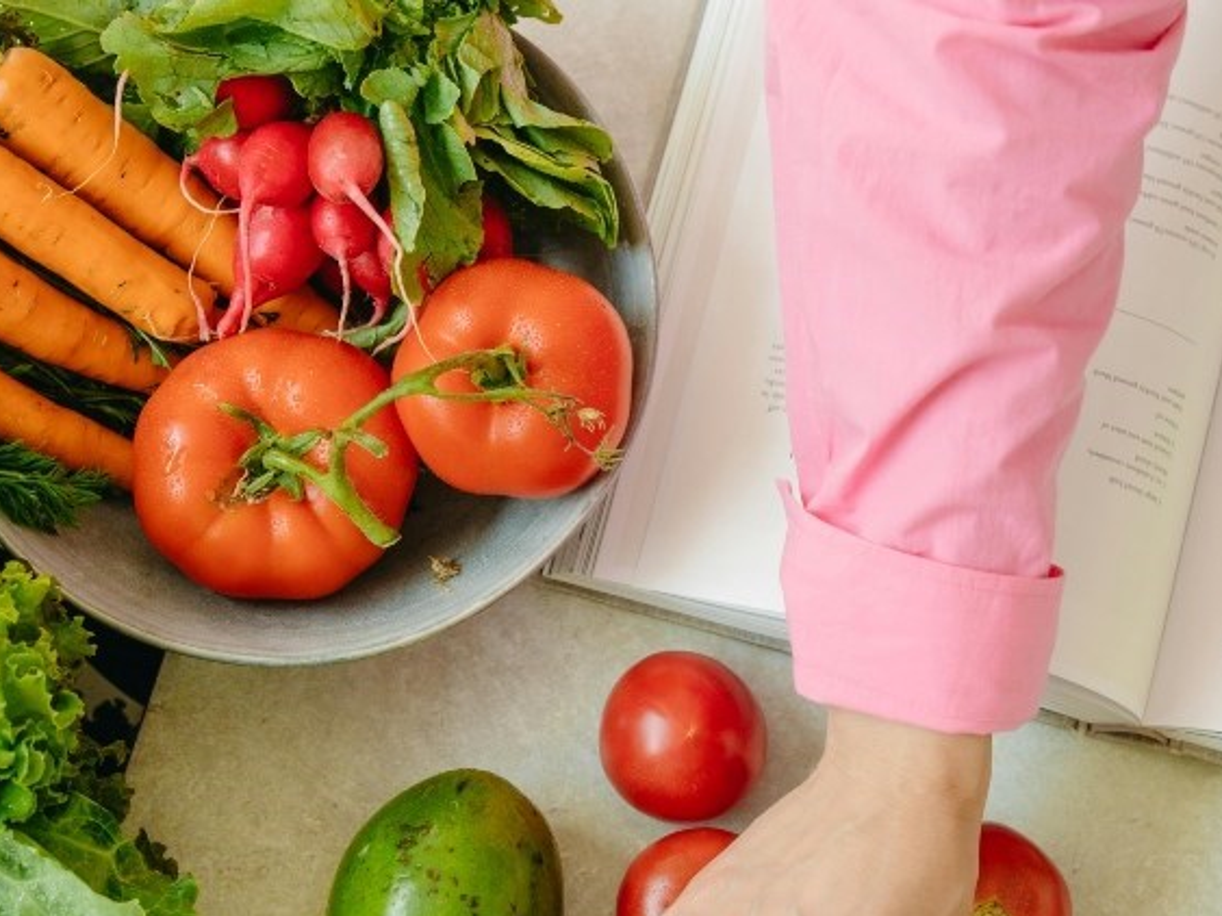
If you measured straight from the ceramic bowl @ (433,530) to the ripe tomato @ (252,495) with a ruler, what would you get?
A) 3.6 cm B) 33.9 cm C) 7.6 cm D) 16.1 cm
C
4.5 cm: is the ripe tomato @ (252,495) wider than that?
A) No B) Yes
B
